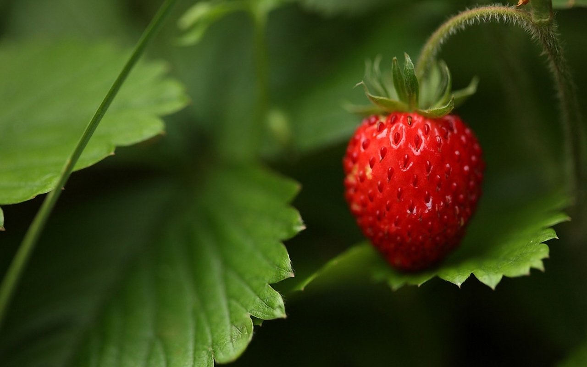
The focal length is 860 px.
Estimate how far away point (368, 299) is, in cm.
10.5
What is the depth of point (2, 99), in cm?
9.9
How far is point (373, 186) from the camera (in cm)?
8.0
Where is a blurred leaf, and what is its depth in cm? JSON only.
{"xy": [473, 251], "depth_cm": 8.4}
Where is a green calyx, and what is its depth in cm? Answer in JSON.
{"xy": [412, 90], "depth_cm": 7.9}
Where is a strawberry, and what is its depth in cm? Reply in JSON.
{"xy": [413, 175], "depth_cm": 7.8}
